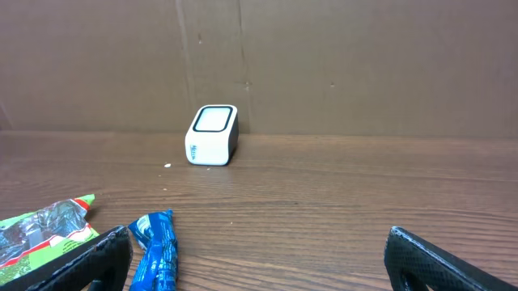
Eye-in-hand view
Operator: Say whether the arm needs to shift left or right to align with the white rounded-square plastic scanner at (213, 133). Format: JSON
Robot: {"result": "left"}
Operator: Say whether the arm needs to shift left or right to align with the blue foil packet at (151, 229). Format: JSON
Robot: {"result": "left"}
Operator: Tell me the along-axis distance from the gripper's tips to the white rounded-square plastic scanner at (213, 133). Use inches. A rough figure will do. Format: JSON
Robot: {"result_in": 16}
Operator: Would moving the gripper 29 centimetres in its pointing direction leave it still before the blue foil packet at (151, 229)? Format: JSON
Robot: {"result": false}
